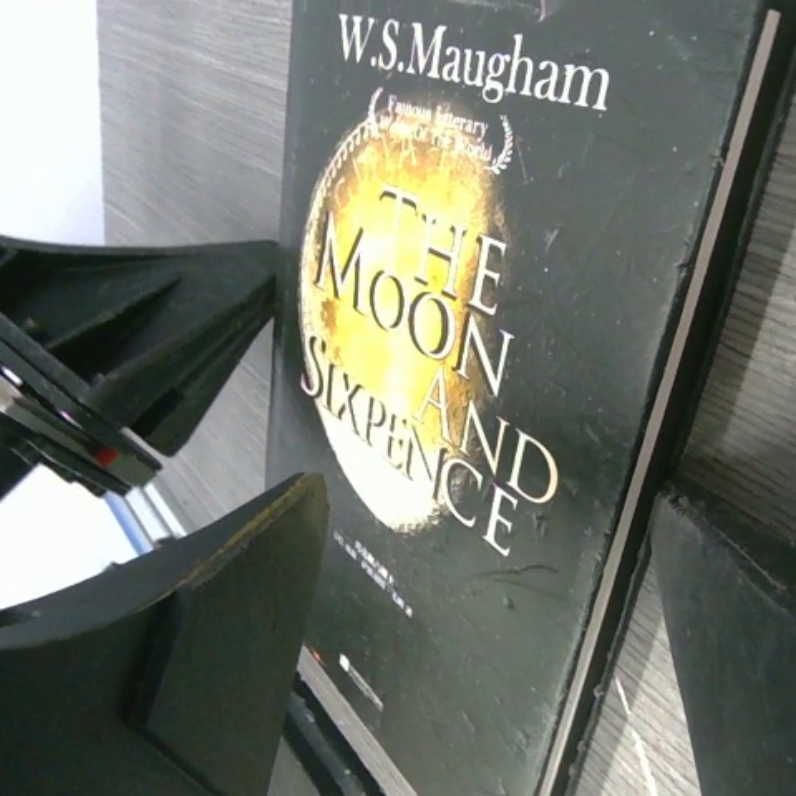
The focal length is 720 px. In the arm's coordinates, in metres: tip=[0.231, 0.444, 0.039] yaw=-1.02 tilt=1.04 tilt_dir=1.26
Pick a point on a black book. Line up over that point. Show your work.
Black book: at (531, 141)
Where the gripper would land: (523, 484)
Gap right in the image ~ 0.003 m
Gap up in the image ~ 0.071 m
Image right, in the arm's axes = (cos(yaw), sin(yaw)) = (cos(-1.02), sin(-1.02)) = (0.523, -0.852)
Image up, in the arm's axes = (-sin(yaw), cos(yaw)) = (0.852, 0.523)
Move = gap right * image right + gap up * image up = 0.003 * (0.523, -0.852) + 0.071 * (0.852, 0.523) = (0.062, 0.035) m
Target = tip + move = (0.231, 0.444) + (0.062, 0.035) = (0.293, 0.479) m
Length of the move = sqrt(0.062**2 + 0.035**2) = 0.071 m
Lined up to begin with (within 0.02 m)? 0.071 >= 0.02, so no
